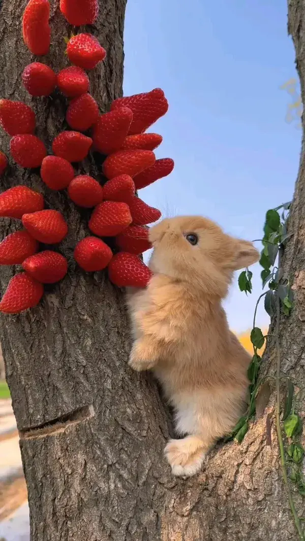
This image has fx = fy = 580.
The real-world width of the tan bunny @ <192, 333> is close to 7.5 cm.
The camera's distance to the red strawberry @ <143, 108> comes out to 43.9 cm.
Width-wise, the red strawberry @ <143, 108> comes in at 2.6 cm.
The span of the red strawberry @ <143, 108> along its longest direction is 4.3 cm.
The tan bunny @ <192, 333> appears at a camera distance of 43.5 cm.
